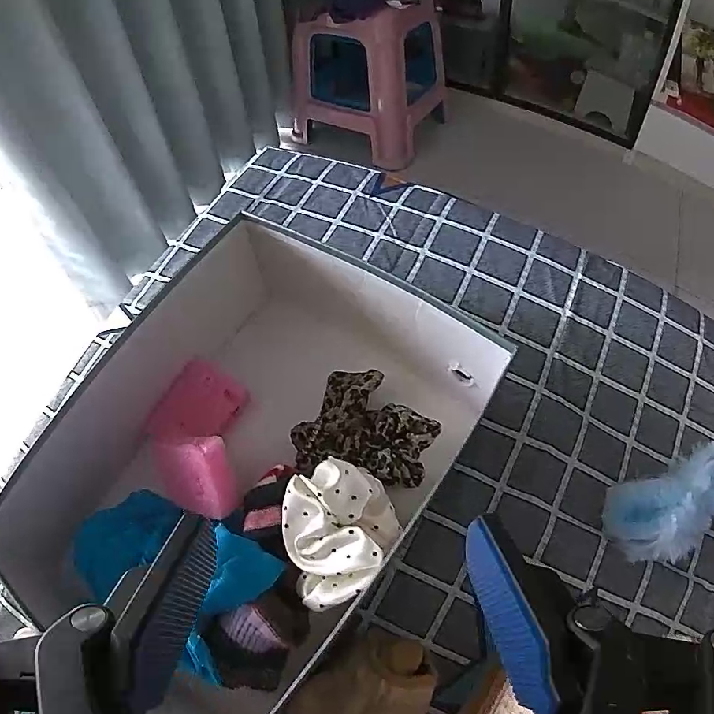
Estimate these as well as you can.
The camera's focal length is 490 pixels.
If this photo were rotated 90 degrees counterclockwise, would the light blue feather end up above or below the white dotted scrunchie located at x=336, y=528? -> Above.
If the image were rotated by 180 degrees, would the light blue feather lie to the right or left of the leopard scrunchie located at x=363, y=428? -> Left.
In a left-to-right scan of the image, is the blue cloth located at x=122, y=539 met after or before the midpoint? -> Before.
